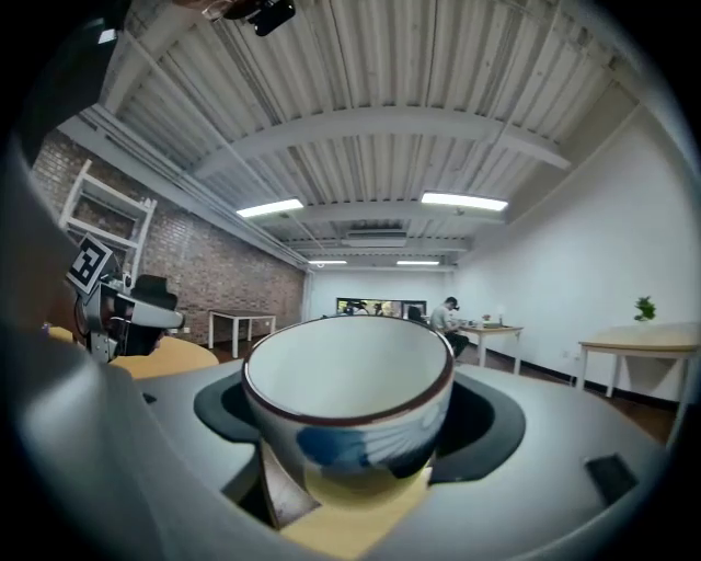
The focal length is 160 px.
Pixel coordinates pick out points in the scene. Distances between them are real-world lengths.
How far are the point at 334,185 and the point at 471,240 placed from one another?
12.875 ft

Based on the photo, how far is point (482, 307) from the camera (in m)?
3.524

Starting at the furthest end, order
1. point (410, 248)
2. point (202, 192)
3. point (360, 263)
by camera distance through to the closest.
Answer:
point (360, 263) > point (410, 248) > point (202, 192)

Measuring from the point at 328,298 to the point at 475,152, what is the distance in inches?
215.25

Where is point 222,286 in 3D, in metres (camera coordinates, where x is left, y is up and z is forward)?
(2.597, -0.096, 2.993)

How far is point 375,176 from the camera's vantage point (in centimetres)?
230.3

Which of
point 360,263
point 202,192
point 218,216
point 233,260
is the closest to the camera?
point 202,192

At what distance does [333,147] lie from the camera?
1.802 metres

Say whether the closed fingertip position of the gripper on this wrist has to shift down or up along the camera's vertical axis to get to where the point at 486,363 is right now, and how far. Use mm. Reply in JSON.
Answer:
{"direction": "down", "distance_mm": 1495}

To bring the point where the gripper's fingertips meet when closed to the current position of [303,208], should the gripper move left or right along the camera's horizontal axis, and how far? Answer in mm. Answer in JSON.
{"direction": "left", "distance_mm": 891}

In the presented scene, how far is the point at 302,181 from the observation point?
246.8 cm

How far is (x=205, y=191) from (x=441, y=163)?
137.96 inches

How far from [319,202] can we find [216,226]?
2146 millimetres

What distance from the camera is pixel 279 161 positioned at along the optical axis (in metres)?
2.011

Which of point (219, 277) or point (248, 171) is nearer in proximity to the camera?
point (248, 171)

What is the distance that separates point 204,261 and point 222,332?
148.7 cm

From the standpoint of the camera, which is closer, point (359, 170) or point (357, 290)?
point (359, 170)

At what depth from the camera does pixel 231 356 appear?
7.787 ft

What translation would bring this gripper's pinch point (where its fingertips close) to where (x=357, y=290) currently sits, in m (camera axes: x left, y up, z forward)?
(-0.321, -0.260, 5.616)

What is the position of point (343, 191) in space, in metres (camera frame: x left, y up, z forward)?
(0.088, 1.575, 2.696)

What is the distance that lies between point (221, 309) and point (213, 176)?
253.5cm

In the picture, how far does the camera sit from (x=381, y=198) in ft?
9.330

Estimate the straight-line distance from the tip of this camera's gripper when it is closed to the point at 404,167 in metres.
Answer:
2.698

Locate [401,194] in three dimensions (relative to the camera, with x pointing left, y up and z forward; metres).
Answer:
(-0.931, 1.538, 2.677)

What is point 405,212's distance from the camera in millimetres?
2794

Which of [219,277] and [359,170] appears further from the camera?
[219,277]

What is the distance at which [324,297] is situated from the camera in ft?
19.402
